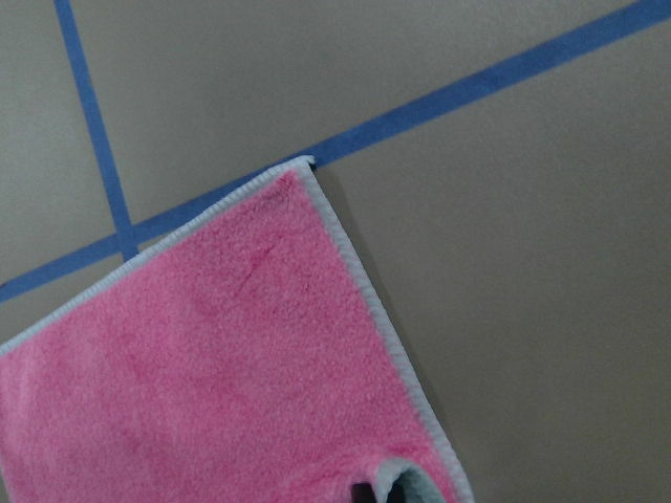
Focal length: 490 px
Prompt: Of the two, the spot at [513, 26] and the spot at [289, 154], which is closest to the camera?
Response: Out of the spot at [513, 26] and the spot at [289, 154], closest to the camera is the spot at [513, 26].

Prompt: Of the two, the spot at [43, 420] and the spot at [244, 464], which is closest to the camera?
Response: Out of the spot at [43, 420] and the spot at [244, 464], closest to the camera is the spot at [244, 464].

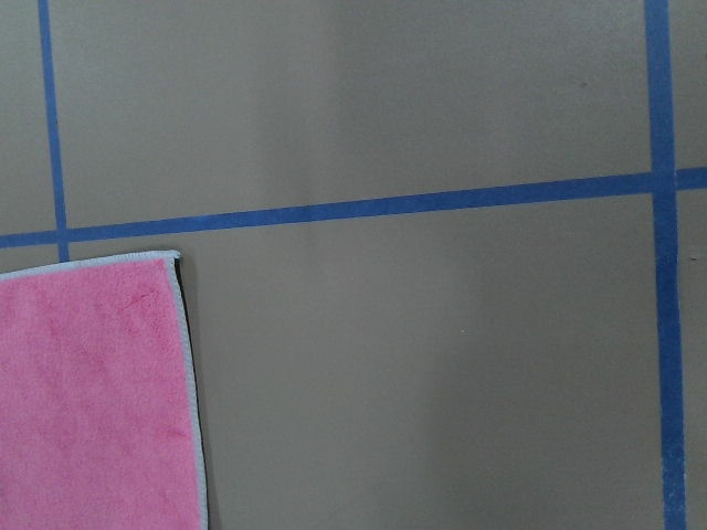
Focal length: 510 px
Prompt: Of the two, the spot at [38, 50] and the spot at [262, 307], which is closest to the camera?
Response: Out of the spot at [38, 50] and the spot at [262, 307], closest to the camera is the spot at [262, 307].

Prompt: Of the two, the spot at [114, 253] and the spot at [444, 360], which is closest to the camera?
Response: Out of the spot at [114, 253] and the spot at [444, 360], closest to the camera is the spot at [444, 360].

